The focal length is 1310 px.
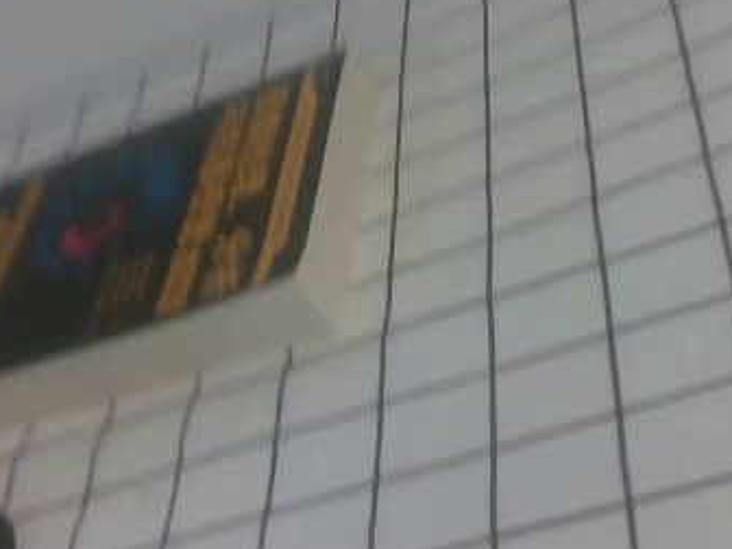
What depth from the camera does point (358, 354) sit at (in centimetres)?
53.8

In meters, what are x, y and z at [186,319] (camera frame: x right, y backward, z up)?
(-0.076, -0.562, -0.019)

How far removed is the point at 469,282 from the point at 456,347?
0.035 meters

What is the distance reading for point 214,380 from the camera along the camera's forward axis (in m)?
0.574

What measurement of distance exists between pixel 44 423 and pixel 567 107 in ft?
0.923

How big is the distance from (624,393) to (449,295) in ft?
0.348

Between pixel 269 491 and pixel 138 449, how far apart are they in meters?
0.084

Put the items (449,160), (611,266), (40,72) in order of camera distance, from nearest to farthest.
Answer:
(611,266) → (449,160) → (40,72)

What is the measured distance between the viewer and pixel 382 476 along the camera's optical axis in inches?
19.00

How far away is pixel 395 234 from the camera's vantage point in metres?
0.583

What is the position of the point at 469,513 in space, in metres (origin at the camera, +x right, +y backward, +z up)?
(0.035, -0.448, -0.082)

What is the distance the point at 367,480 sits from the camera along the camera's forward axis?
1.590 feet

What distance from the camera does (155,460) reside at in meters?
0.556

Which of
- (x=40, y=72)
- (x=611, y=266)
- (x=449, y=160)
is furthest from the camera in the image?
(x=40, y=72)

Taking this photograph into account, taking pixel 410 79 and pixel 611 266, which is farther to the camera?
pixel 410 79

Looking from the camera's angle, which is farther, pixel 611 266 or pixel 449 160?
pixel 449 160

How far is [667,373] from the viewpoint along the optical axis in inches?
17.51

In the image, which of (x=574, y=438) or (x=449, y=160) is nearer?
(x=574, y=438)

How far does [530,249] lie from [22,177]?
1.100ft

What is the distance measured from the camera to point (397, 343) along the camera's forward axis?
0.529 m

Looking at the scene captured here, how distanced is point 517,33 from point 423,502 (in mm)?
278

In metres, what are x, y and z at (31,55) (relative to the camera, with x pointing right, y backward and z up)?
(-0.211, -0.849, 0.139)

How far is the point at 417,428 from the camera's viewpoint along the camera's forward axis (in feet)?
1.608
